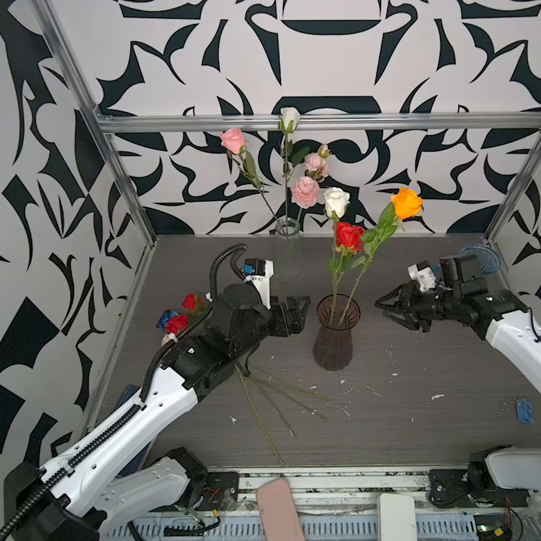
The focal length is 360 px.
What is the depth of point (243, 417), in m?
0.856
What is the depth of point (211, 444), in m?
0.822
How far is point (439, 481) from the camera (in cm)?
75.9
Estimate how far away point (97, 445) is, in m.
0.425
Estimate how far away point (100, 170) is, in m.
1.009
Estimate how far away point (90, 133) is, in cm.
96.2
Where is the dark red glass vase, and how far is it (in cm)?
(333, 348), 94.6 cm
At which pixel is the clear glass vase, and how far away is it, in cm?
(289, 261), 106.2 cm
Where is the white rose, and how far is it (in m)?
(289, 117), 0.895 m
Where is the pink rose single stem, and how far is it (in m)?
(232, 140), 0.852 m
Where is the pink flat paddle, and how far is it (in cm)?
(285, 535), 68.3 cm
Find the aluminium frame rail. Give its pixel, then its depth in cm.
(110, 123), 95.3 cm
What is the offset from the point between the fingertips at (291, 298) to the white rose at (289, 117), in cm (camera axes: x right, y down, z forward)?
-1.1, -44.0, 15.5
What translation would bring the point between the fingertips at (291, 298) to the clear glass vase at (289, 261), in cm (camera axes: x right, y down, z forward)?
-1.9, -8.6, 32.1
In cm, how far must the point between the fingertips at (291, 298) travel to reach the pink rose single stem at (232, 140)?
40.9
